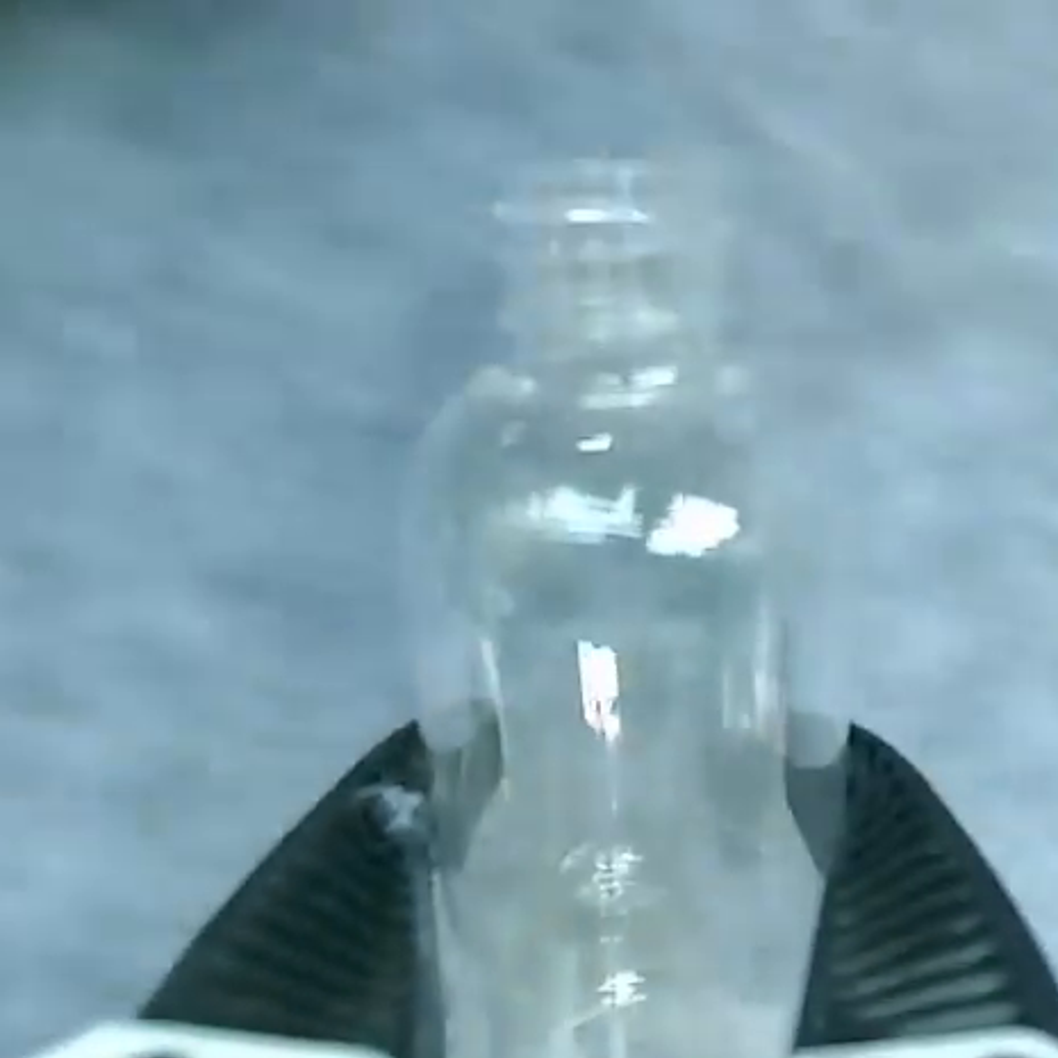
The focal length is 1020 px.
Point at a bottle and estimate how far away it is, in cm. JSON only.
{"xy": [583, 524], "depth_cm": 10.8}
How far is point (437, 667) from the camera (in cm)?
11.9
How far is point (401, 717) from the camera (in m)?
0.125
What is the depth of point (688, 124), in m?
0.099
